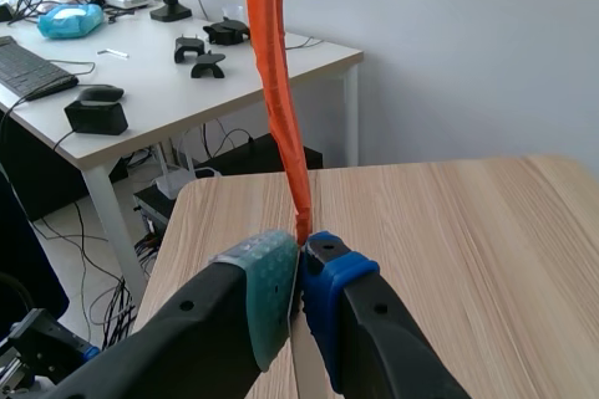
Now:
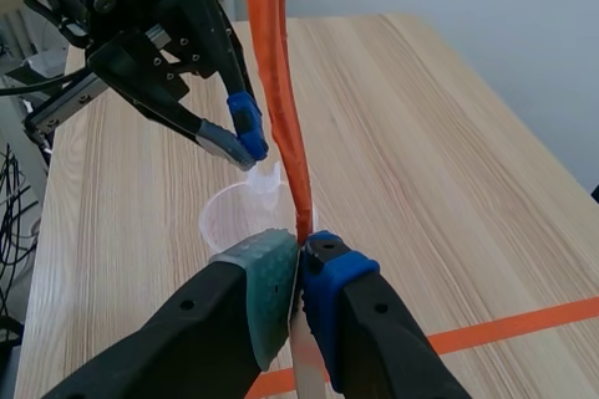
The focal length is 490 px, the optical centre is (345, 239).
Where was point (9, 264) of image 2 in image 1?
hidden
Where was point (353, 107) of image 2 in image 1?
[490, 289]
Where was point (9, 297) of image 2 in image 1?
out of view
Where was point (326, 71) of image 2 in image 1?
[457, 232]
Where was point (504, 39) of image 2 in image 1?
out of view
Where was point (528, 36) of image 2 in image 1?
out of view
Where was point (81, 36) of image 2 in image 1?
out of view
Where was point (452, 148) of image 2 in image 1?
out of view
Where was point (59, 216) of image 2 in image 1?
out of view
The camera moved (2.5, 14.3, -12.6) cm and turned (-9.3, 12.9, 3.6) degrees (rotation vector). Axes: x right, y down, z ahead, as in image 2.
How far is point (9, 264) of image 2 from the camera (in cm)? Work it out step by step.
Match in image 1: hidden, so can't triangulate
Depth ~ 130.5 cm
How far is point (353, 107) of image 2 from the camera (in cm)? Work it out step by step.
Match in image 1: (490, 289)
Lens distortion: small
Without the rotation = (490, 289) rotated by (9.3, -12.9, -3.6) degrees = (376, 203)
Disparity in y = 203 - 107 = 96 px
Pixels from centre = 203 - 239 = -36 px
Depth = (focal length * move down - pixels from centre * move ahead) / disparity = (490 * 14.3 - (-36) * (-12.6)) / 96 = (7007 - 453.6) / 96 = 6553.4 / 96 = 68.3 cm
